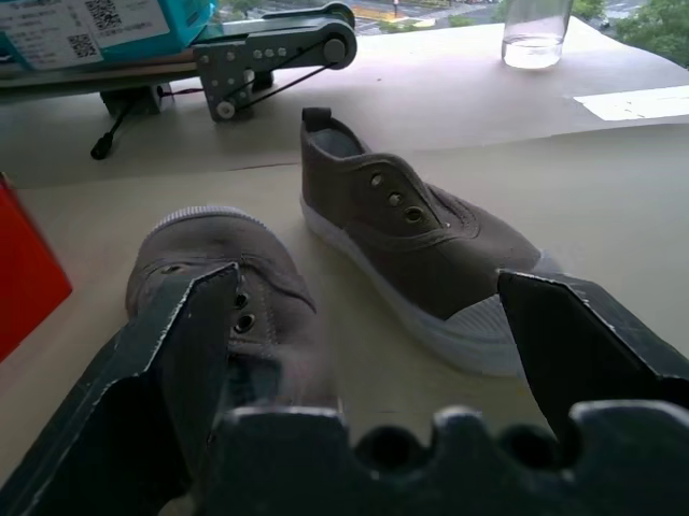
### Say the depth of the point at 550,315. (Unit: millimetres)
79 millimetres

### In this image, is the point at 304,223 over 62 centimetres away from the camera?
no

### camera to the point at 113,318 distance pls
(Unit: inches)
8 inches

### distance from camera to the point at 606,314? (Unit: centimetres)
7 centimetres

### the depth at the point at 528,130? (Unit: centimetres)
33 centimetres

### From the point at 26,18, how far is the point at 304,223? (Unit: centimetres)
27 centimetres

